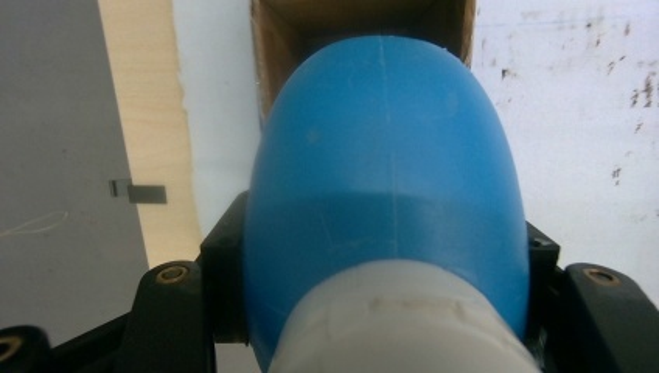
Find the depth of pixel (278, 296). Tell me briefly. Answer: The depth of pixel (278, 296) is 0.068 metres.
What's the camera's distance to pixel (47, 215)? Answer in a sentence. Answer: From the viewpoint of this photo, pixel (47, 215) is 1.142 metres away.
What's the distance from my viewpoint to pixel (540, 188)? Answer in a sentence. Answer: The distance from the camera to pixel (540, 188) comes out to 0.325 metres.
What is the distance between the camera and pixel (288, 157)? Tell me briefly. Answer: In camera coordinates, pixel (288, 157) has a depth of 0.074 metres.
